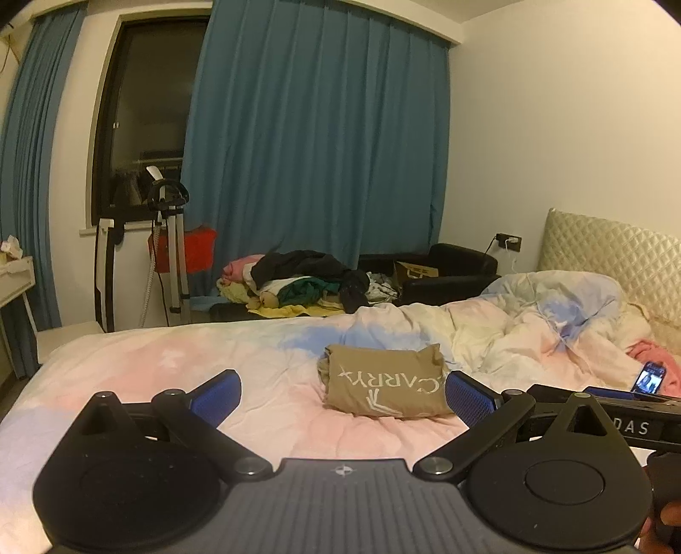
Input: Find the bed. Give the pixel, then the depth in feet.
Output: (149, 358), 2.2 ft
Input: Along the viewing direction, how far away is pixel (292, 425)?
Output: 1.8 ft.
